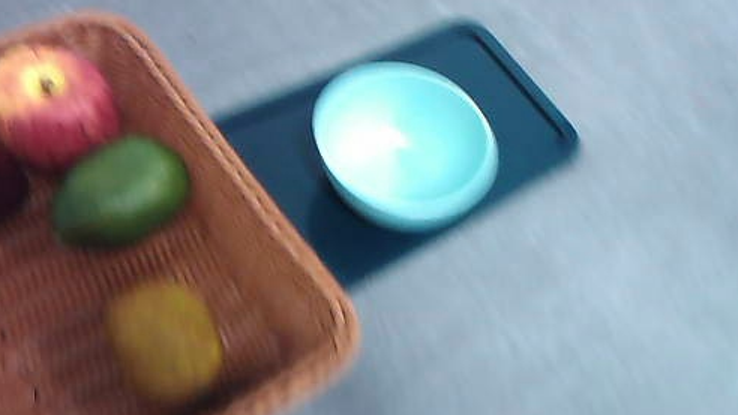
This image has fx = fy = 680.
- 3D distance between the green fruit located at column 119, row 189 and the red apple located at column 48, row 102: 6.0 cm
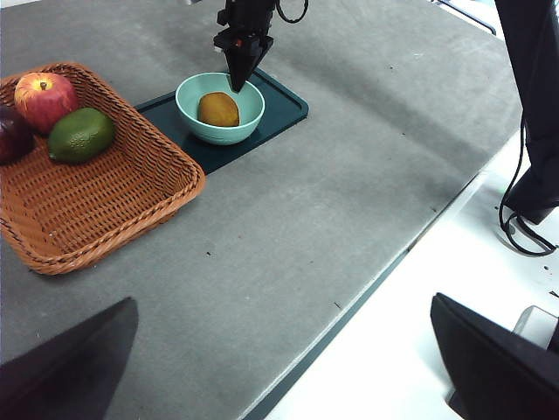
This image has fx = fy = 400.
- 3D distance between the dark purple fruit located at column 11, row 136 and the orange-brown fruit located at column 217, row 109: 24.4 cm
